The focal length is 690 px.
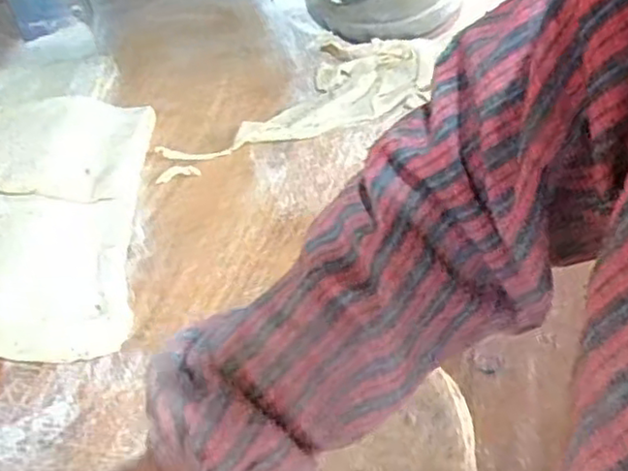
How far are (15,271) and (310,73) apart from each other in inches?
15.32

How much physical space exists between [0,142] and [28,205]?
3.58 inches

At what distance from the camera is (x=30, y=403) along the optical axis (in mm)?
497

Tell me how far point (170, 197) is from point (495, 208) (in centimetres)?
40.7

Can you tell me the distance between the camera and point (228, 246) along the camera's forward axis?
59.5cm

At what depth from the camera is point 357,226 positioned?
350 millimetres

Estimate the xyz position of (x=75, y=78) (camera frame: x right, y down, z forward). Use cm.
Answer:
(-27.4, -17.9, 79.6)

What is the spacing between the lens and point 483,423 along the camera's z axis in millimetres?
452

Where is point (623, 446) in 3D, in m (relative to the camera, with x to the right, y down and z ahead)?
(0.085, 0.058, 0.189)

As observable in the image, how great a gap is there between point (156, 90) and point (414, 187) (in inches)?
19.37

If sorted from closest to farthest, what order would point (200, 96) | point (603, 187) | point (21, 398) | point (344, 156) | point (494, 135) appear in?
point (603, 187) → point (494, 135) → point (21, 398) → point (344, 156) → point (200, 96)

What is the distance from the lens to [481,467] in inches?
17.18

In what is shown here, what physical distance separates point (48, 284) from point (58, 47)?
0.403 metres

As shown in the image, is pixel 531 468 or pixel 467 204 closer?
pixel 467 204

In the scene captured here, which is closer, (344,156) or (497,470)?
(497,470)

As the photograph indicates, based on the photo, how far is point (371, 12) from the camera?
2.466ft

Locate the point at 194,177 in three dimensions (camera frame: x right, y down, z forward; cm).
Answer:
(-11.5, -5.5, 66.5)

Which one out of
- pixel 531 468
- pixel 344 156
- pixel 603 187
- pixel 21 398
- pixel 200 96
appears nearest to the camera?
pixel 603 187

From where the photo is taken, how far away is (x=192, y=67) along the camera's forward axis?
0.794 meters

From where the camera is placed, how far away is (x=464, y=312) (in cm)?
34.8

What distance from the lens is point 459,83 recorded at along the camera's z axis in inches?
13.47

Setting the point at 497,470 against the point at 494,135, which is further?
the point at 497,470

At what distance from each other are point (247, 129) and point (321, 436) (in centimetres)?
41.3
